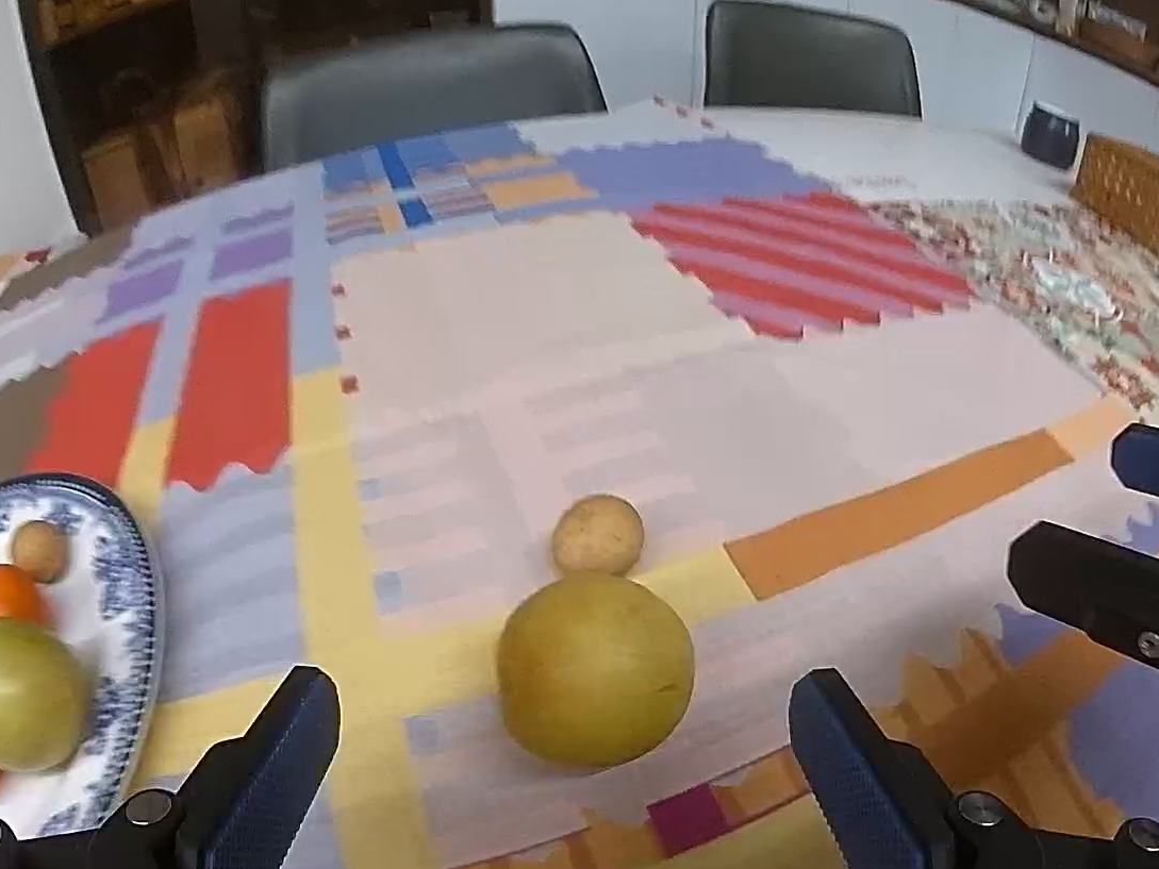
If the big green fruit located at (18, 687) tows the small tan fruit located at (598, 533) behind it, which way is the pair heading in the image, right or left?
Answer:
Left
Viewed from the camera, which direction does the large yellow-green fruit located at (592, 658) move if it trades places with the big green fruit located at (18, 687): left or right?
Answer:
Left
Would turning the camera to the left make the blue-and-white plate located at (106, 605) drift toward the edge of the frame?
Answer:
No
